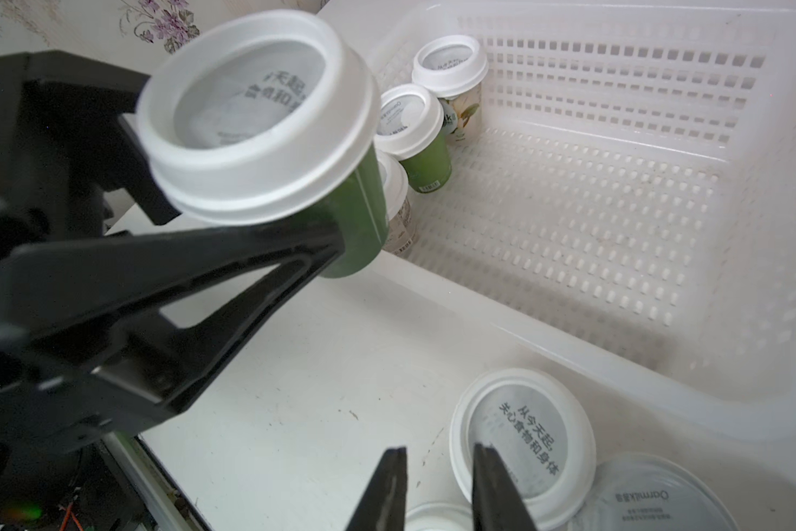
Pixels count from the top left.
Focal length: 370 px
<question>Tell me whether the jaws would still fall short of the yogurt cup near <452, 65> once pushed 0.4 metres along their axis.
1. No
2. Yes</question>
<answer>1</answer>
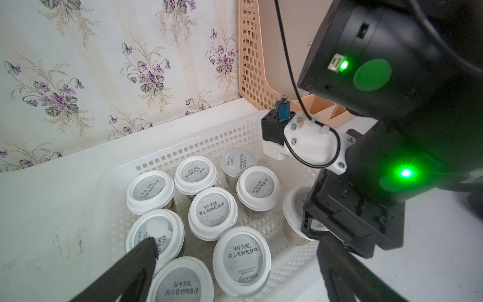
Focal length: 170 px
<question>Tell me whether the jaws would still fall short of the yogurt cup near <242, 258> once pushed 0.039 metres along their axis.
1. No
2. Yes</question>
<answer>2</answer>
